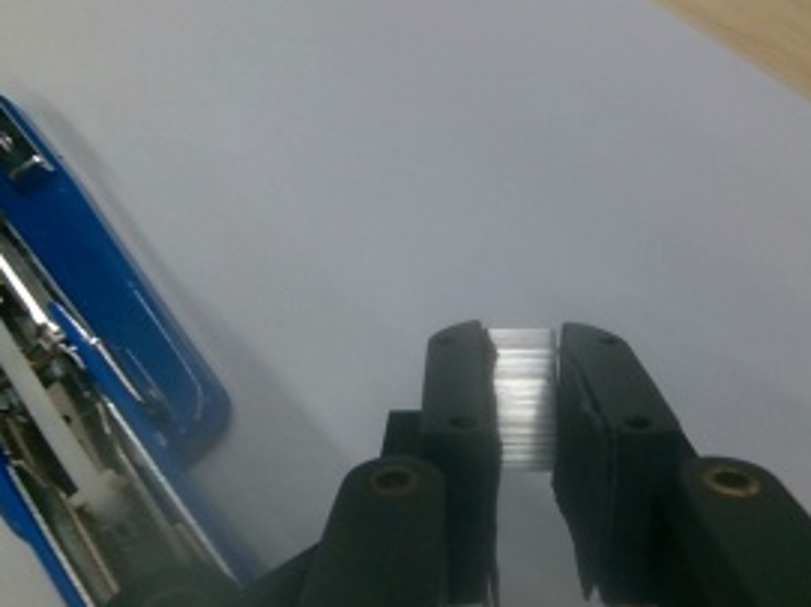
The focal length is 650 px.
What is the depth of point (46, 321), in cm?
12.7
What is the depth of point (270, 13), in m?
0.20
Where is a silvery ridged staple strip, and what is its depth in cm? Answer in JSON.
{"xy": [528, 345], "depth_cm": 9.8}
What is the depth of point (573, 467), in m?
0.09
